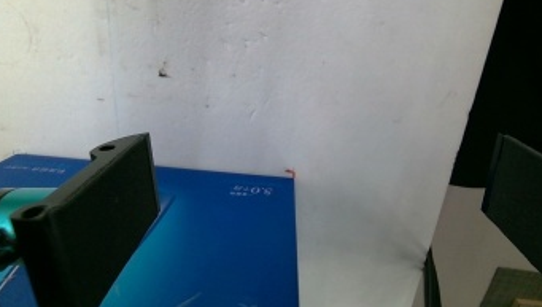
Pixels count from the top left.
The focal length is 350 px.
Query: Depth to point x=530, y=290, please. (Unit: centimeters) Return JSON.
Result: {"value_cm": 114.9}
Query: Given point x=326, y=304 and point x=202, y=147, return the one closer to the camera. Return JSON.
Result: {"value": "point x=202, y=147"}
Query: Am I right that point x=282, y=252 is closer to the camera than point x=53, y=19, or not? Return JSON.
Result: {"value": true}
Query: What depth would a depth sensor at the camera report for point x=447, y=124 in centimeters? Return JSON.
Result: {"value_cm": 28.7}
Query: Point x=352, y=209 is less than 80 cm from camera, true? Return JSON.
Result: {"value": true}
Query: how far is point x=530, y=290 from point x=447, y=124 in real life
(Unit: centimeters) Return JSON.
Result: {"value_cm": 124.1}
